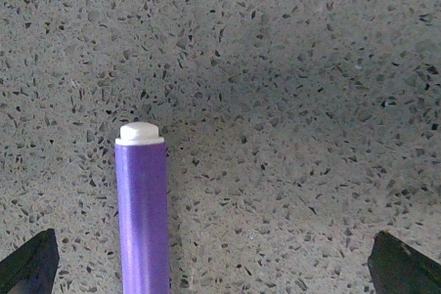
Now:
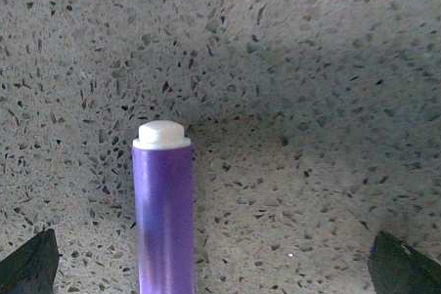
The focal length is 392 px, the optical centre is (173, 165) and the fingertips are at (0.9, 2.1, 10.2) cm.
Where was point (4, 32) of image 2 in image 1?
[5, 48]
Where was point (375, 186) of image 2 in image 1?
[320, 176]
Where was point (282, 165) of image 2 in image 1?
[242, 160]
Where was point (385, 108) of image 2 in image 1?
[326, 111]
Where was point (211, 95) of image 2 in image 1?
[182, 100]
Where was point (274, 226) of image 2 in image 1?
[236, 212]
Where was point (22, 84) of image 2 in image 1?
[21, 92]
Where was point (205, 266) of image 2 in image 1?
[179, 248]
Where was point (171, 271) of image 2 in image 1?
[148, 254]
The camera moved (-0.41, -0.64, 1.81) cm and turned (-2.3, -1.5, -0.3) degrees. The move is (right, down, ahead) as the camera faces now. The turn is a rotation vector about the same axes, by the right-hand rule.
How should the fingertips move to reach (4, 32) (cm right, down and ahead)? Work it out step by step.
Same point in image 1: (5, 48)
Lens distortion: small
Without the rotation = (5, 48) rotated by (2.3, 1.5, 0.3) degrees = (16, 31)
Parallax in x = 16 - 4 = 12 px
Pixels from centre = 16 - 173 = -157 px
Depth = (focal length × move right - pixels from centre × move ahead) / parallax = (392 × (-0.41) - (-157) × 1.81) / 12 = (-160.72 - (-284.17)) / 12 = 123.45 / 12 = 10.3 cm
Right of the camera = (x - centre x) × depth / focal length = (4 - 173) × 10.3 / 392 = -4.4 cm
Down from the camera = (y - centre y) × depth / focal length = (32 - 165) × 10.3 / 392 = -3.5 cm
From the fingertips = (right, down, depth) - fingertips = (-4.4, -3.5, 10.3) - (0.9, 2.1, 10.2) = (-5.3, -5.6, 0.1) cm
Between the fingers? no
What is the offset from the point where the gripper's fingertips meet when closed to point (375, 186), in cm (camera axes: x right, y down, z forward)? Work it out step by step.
Same point in image 1: (320, 176)
Lens distortion: small
Without the rotation = (320, 176) rotated by (2.3, 1.5, 0.3) degrees = (332, 161)
Parallax in x = 332 - 375 = -43 px
Pixels from centre = 332 - 173 = 159 px
Depth = (focal length × move right - pixels from centre × move ahead) / parallax = (392 × (-0.41) - 159 × 1.81) / (-43) = (-160.72 - 287.79) / (-43) = -448.51 / (-43) = 10.4 cm
Right of the camera = (x - centre x) × depth / focal length = (375 - 173) × 10.4 / 392 = 5.4 cm
Down from the camera = (y - centre y) × depth / focal length = (186 - 165) × 10.4 / 392 = 0.6 cm
From the fingertips = (right, down, depth) - fingertips = (5.4, 0.6, 10.4) - (0.9, 2.1, 10.2) = (4.5, -1.5, 0.2) cm
Between the fingers? maybe
